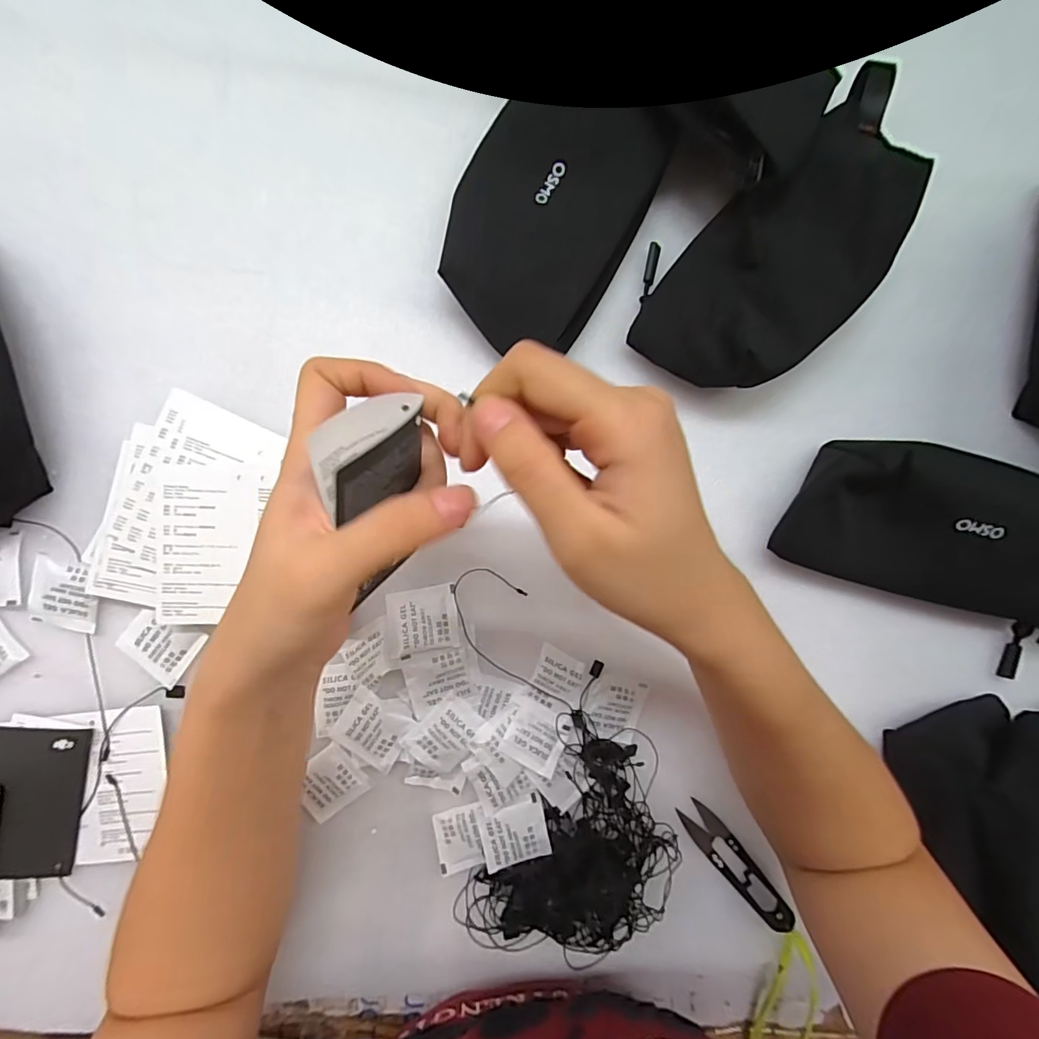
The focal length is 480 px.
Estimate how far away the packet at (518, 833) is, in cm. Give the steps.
Edge pixels: (481, 844), (546, 822)
Real size: about 4.3 cm
Size in pixels = sqrt((546 - 481)^2 + (844 - 822)^2) = 69 px
Depth = focal length * real size / size in pixels = 480 * 4.3 / 69 = 29.9 cm
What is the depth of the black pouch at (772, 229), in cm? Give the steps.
Edge pixels: (894, 70), (627, 342)
Real size: about 22.6 cm
Size in pixels = sqrt((894 - 627)^2 + (342 - 70)^2) = 381 px
Depth = focal length * real size / size in pixels = 480 * 22.6 / 381 = 28.5 cm
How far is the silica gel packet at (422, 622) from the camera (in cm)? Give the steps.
Edge pixels: (424, 587), (424, 653)
Real size: about 4.0 cm
Size in pixels = 653 - 587 = 66 px
Depth = focal length * real size / size in pixels = 480 * 4.0 / 66 = 29.1 cm
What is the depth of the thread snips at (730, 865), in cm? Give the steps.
Edge pixels: (679, 810), (784, 933)
Real size: about 10.6 cm
Size in pixels = sqrt((784 - 679)^2 + (933 - 810)^2) = 162 px
Depth = focal length * real size / size in pixels = 480 * 10.6 / 162 = 31.4 cm
